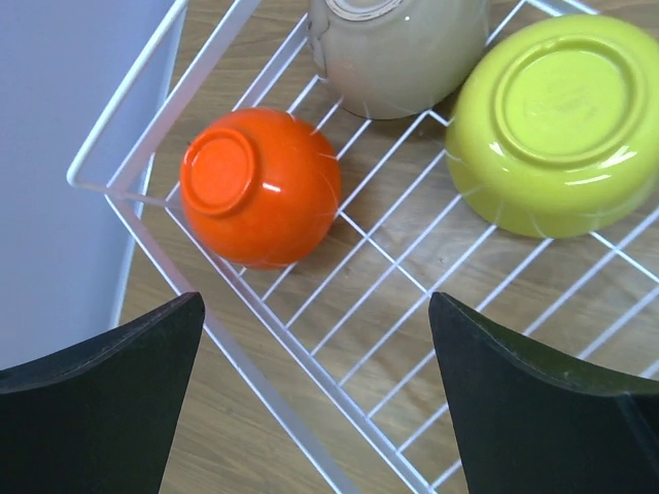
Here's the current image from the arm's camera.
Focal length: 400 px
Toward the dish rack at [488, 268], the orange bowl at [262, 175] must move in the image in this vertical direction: down.
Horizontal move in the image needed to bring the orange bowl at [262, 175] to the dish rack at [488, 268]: right.
